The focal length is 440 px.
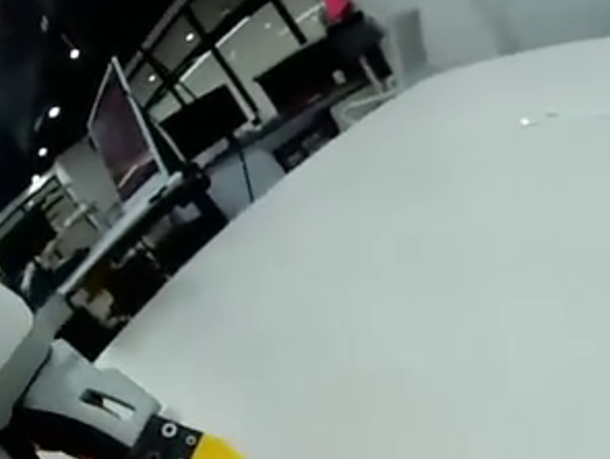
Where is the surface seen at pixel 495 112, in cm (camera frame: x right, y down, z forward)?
(22.7, -16.0, 50.3)

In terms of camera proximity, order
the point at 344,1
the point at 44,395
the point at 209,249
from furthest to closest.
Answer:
1. the point at 344,1
2. the point at 209,249
3. the point at 44,395

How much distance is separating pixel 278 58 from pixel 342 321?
3.845 metres

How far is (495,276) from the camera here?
0.721 feet

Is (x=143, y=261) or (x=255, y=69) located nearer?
(x=143, y=261)

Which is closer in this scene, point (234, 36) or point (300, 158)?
point (300, 158)

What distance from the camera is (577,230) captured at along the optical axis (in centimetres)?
21.5

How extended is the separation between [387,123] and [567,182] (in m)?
0.500

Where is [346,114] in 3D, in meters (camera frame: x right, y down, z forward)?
(0.174, -0.533, 1.961)

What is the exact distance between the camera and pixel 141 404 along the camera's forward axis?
144 millimetres

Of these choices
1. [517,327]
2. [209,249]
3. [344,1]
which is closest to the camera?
[517,327]

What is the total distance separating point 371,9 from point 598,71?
1876mm

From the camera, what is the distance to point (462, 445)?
0.139 m

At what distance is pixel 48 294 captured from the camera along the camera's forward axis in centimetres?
329.8

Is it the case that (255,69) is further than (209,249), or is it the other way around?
(255,69)

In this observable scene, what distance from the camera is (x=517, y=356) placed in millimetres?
163

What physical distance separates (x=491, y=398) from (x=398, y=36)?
2058 mm

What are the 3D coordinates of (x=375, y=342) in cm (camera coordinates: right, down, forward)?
(3.7, 6.0, 22.5)

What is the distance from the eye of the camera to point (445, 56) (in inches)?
78.03

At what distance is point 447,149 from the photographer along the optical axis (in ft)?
1.487

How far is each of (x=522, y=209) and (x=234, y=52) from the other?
4.115m

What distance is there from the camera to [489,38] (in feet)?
6.078

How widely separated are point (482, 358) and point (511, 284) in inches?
2.10
